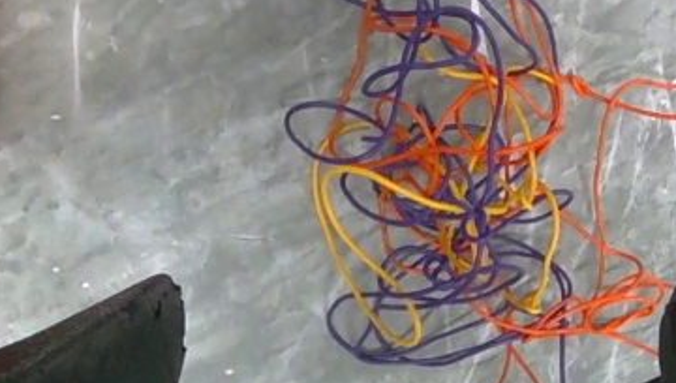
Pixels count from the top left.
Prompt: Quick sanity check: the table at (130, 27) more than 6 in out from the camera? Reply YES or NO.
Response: YES

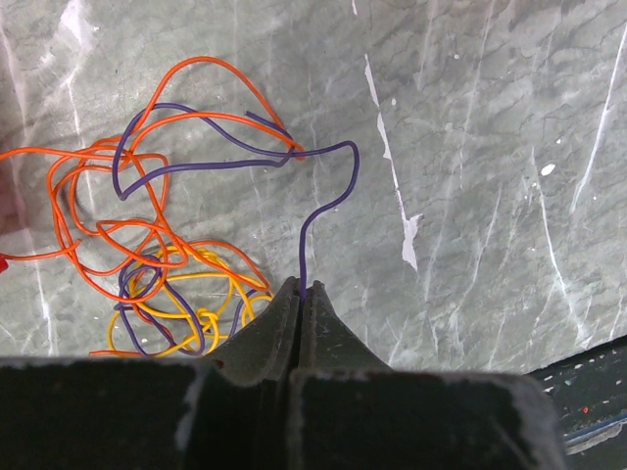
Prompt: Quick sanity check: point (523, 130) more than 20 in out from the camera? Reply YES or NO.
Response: NO

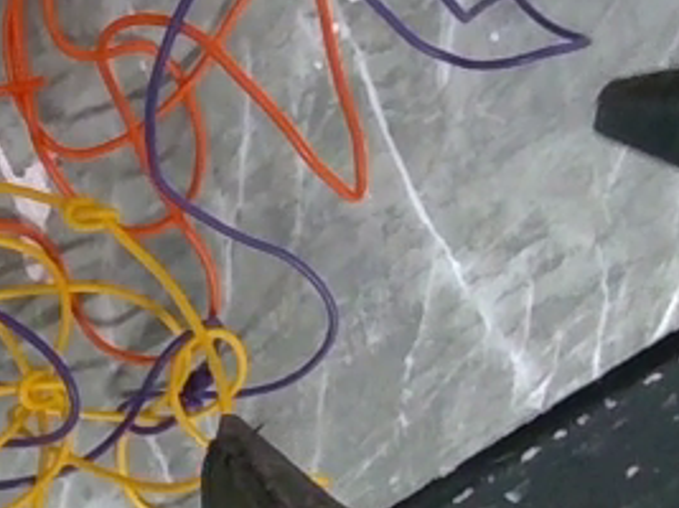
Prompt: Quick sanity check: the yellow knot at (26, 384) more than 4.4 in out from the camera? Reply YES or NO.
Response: YES

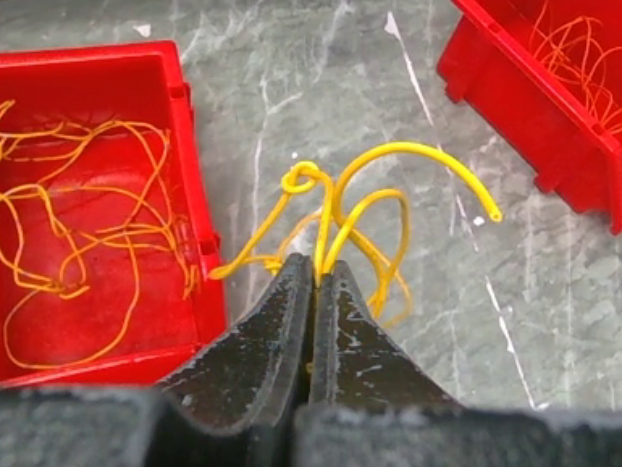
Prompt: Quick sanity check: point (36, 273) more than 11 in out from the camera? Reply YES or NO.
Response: YES

